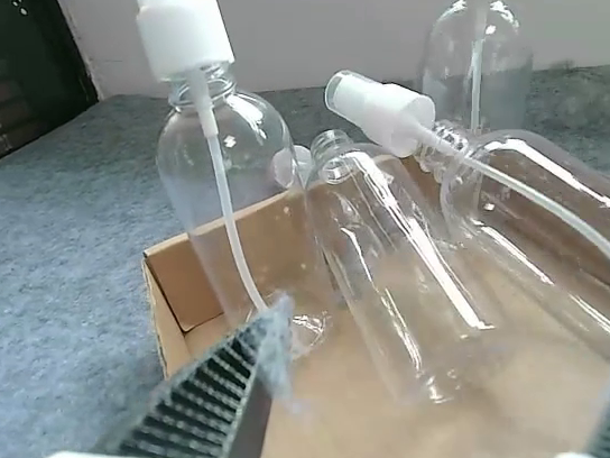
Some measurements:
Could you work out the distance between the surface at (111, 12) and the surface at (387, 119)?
41.3 cm
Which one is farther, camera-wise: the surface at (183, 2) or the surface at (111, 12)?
The surface at (111, 12)
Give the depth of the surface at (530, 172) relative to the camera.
15.8 cm
